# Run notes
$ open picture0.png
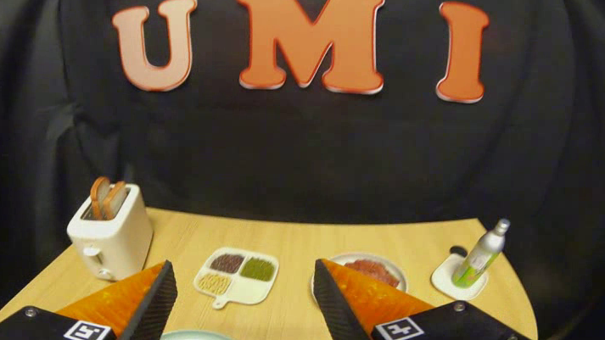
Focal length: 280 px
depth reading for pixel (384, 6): 0.560 metres
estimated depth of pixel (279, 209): 0.877 metres
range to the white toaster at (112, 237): 0.407 metres
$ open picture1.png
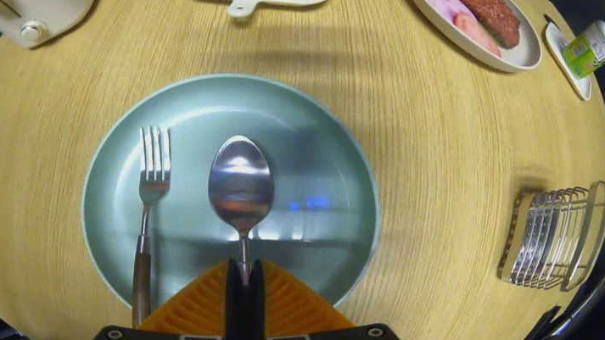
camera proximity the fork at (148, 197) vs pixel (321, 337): pixel (321, 337)
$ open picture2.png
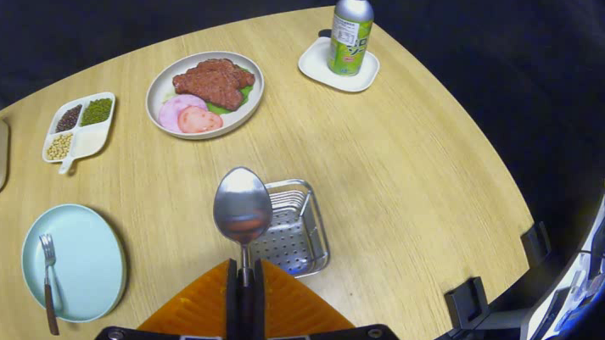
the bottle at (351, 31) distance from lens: 0.366 metres
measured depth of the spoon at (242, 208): 0.165 metres
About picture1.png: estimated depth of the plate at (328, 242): 0.188 metres
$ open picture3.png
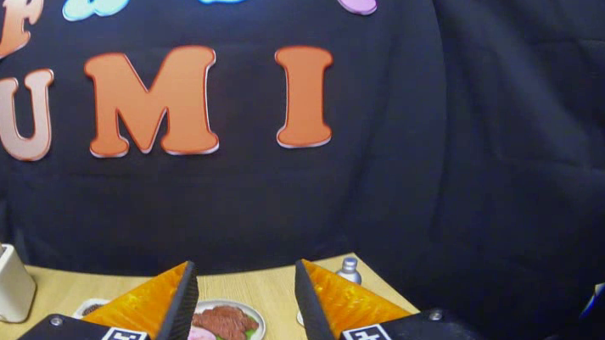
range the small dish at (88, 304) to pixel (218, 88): 0.736 metres
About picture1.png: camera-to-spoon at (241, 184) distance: 0.173 metres
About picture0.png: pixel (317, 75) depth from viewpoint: 0.663 metres
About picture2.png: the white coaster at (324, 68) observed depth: 0.472 metres
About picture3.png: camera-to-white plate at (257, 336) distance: 0.459 metres
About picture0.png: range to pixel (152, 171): 0.864 metres
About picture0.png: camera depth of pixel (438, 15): 0.556 metres
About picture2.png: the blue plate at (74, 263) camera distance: 0.275 metres
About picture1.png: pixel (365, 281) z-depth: 0.196 metres
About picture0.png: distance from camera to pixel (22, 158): 0.602 metres
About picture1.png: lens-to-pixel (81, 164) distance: 0.192 metres
